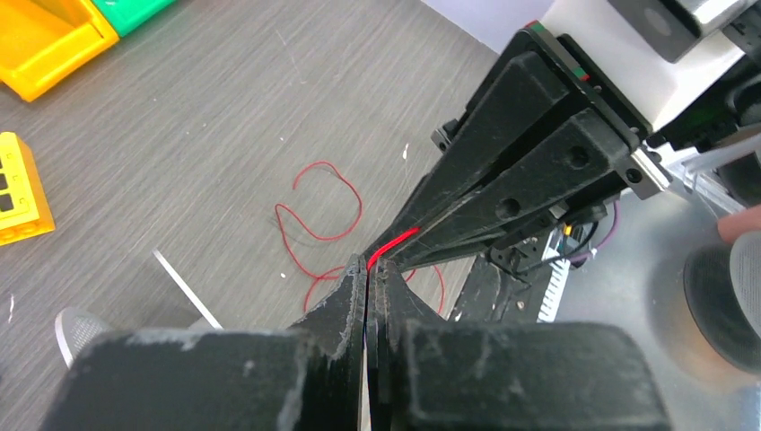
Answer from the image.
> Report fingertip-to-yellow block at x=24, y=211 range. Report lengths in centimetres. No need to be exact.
38
